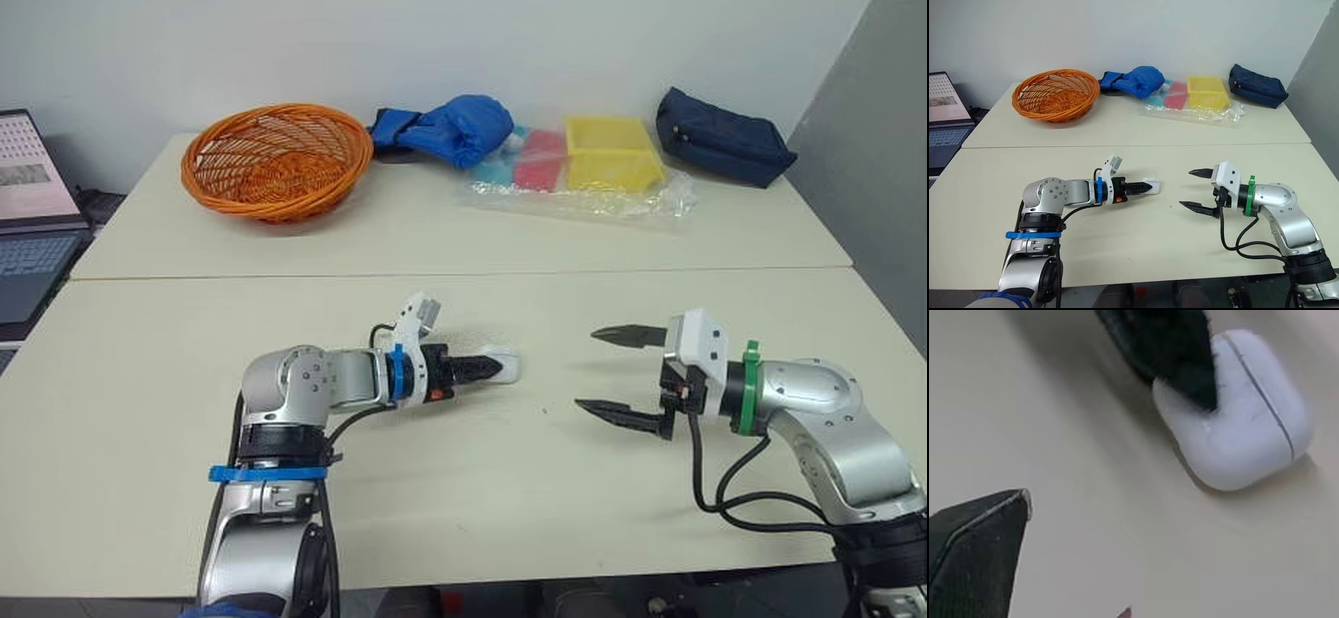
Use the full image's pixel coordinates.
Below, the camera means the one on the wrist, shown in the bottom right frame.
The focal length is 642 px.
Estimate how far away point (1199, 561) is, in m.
0.20
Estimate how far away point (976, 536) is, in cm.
8.0
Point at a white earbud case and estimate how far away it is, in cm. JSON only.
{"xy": [1240, 432], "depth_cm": 21.6}
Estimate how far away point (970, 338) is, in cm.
23.8
